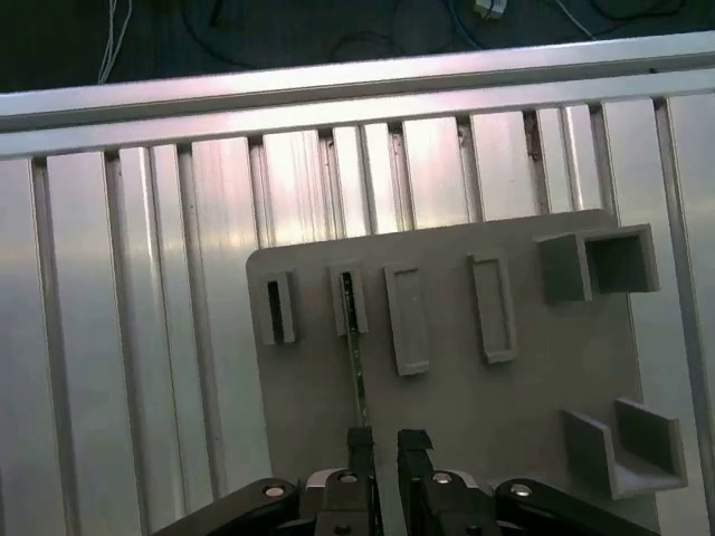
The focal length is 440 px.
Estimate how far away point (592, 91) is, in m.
0.258
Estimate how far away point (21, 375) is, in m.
0.237
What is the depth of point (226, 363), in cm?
24.2
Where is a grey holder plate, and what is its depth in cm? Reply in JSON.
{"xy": [477, 354], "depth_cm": 24.0}
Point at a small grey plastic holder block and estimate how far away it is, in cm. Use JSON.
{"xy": [646, 463], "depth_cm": 22.1}
